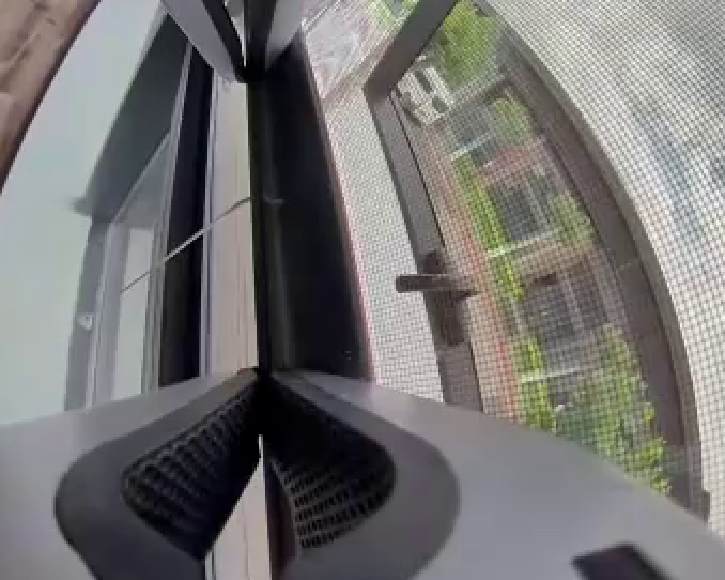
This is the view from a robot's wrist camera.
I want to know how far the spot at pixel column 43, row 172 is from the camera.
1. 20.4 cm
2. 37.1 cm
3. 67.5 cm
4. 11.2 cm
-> 3
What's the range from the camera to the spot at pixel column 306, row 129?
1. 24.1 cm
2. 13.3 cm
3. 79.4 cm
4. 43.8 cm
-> 2
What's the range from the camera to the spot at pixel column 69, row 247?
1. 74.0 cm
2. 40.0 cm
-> 1
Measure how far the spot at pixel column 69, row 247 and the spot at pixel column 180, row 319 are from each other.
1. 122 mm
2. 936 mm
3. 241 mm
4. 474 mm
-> 2
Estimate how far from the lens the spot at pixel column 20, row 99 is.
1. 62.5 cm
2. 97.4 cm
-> 1
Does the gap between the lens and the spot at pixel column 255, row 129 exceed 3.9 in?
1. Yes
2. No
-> 1
